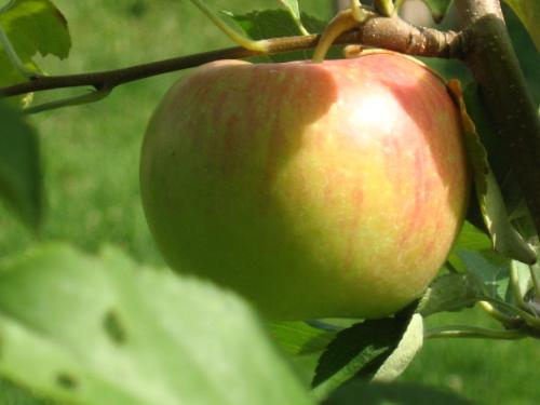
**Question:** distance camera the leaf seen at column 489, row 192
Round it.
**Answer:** Somewhere near 40 centimeters.

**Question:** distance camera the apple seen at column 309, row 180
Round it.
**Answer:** Somewhere near 39 centimeters.

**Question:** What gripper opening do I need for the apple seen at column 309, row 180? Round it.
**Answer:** I'd put it at 8 centimeters.

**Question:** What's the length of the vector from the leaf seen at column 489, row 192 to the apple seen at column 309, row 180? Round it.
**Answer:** Somewhere around 4 centimeters.

